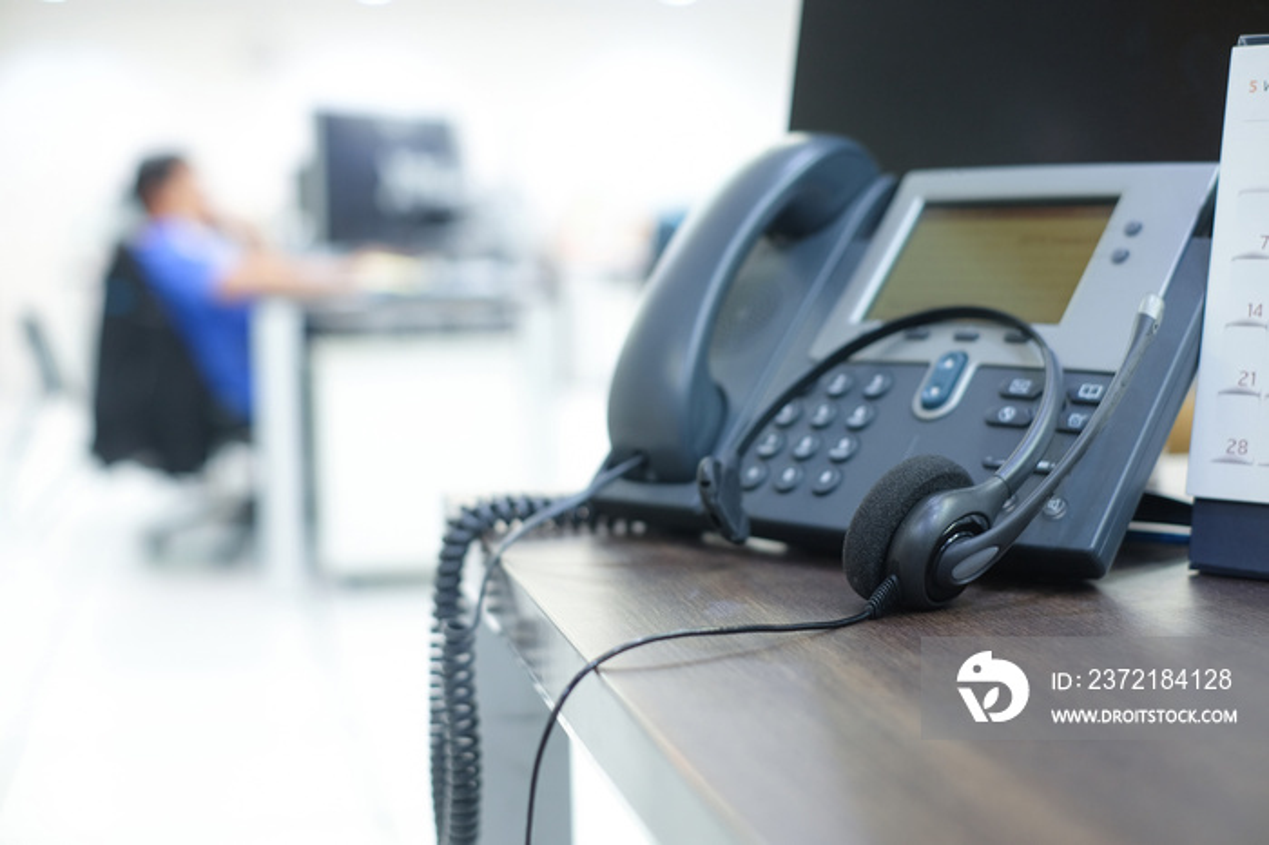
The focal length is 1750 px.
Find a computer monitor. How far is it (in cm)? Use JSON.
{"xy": [385, 182], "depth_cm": 376.0}
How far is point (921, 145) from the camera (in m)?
0.98
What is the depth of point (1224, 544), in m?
0.74
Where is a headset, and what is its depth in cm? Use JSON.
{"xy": [932, 486], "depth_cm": 69.9}
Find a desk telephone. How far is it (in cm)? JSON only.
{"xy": [921, 376], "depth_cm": 80.1}
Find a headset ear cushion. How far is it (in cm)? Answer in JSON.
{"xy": [892, 515], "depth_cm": 68.8}
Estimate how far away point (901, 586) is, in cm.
68.0
